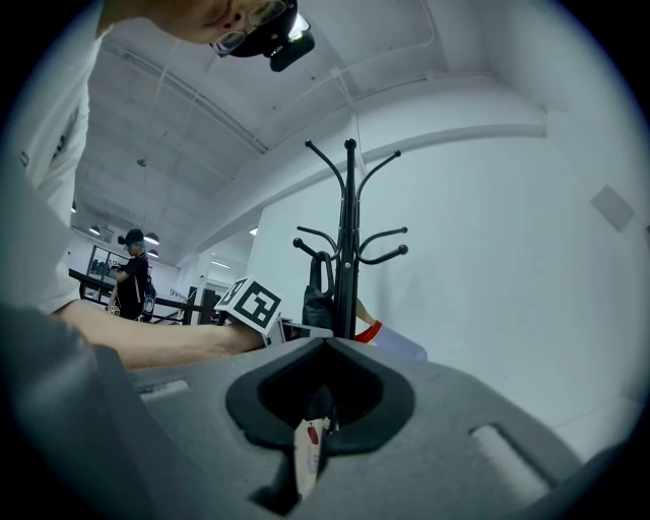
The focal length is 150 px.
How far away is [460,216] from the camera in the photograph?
1.676ft

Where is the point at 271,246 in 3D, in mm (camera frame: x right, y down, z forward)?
(-432, -100, 1190)

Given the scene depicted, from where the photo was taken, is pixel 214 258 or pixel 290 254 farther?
pixel 214 258

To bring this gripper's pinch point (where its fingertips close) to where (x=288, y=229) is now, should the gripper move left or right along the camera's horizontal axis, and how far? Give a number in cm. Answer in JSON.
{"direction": "left", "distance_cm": 27.1}

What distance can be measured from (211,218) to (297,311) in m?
3.330

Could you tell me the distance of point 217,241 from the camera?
2.677m

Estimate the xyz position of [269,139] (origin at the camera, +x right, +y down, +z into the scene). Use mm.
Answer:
(-922, -1971, 2078)

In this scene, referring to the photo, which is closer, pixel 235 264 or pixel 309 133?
pixel 309 133

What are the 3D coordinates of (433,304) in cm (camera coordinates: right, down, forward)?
(39.0, 16.5, 47.7)

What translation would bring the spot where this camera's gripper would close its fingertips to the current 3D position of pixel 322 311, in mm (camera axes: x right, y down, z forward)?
(1, 51, 188)

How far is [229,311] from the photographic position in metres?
0.177

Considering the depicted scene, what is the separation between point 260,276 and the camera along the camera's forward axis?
113.3 cm

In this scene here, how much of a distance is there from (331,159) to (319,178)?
0.572 feet

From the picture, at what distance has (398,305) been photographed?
545 mm

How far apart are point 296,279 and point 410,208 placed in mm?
731

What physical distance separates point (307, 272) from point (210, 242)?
3.018m

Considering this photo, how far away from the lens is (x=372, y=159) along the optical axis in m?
0.913

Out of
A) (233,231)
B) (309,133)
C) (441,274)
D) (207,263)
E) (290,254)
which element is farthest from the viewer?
(207,263)

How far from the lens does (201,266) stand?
3.930 meters

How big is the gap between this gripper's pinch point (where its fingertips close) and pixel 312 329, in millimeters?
158

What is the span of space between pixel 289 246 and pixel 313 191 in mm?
477

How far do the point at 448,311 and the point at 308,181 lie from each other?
1.256 meters

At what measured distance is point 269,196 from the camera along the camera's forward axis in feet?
4.669

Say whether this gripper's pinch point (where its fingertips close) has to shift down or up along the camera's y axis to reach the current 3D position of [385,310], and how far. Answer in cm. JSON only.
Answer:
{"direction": "down", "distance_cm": 15.0}

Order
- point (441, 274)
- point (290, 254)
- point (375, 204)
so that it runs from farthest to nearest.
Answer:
point (290, 254) > point (375, 204) > point (441, 274)

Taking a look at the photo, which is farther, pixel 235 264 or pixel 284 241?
pixel 235 264

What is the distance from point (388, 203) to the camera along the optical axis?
28.64 inches
